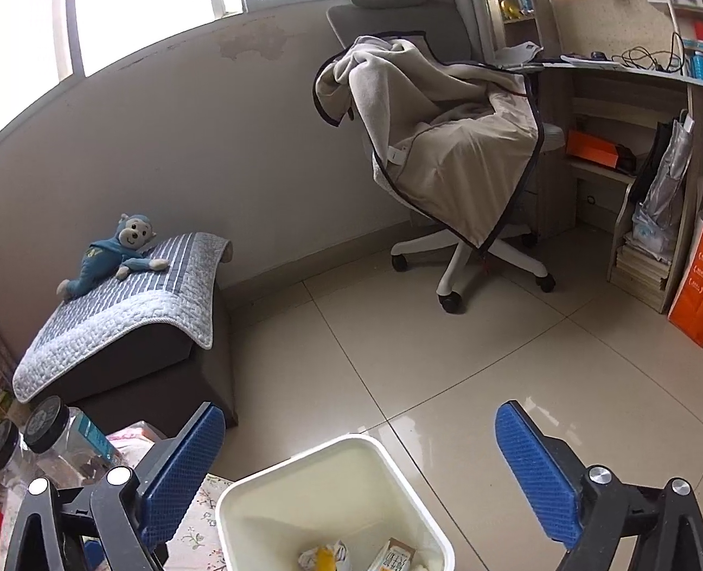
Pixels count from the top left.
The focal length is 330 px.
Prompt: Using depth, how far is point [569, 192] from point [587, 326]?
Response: 71.8 cm

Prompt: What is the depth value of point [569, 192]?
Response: 117.5 cm

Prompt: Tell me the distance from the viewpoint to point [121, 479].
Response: 5.9 cm

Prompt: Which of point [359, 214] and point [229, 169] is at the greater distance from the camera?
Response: Point [359, 214]

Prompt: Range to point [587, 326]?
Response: 76.1 cm

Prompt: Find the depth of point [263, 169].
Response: 110.4 cm

